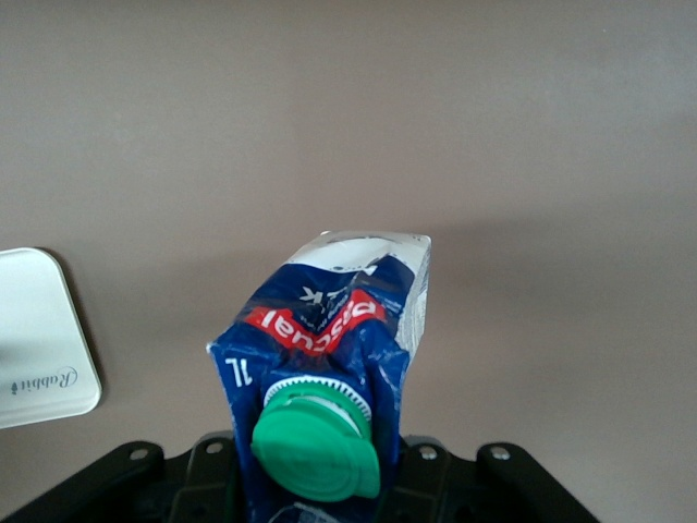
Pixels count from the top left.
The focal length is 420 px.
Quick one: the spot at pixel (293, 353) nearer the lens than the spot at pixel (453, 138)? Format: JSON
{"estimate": true}
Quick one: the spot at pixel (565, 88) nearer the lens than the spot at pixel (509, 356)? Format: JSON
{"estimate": true}
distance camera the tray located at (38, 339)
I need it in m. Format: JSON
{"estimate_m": 0.515}
